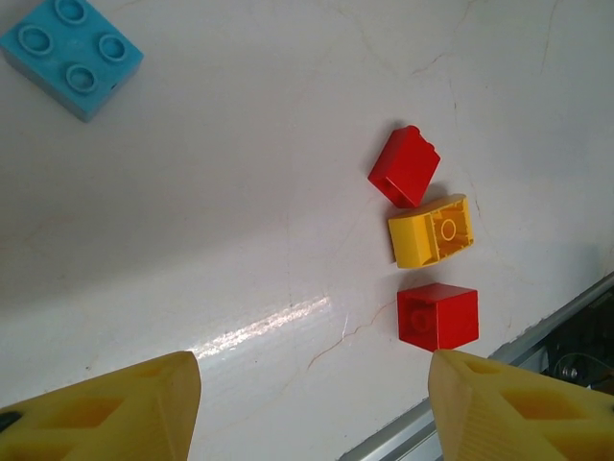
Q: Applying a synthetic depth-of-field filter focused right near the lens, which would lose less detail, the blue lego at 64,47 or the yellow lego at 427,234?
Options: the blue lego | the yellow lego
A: the blue lego
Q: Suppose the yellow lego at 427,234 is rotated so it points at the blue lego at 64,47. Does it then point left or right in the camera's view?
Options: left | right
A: left
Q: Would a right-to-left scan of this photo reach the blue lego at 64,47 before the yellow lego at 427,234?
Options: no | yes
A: no
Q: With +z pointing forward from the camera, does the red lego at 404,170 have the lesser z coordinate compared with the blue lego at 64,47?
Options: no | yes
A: no
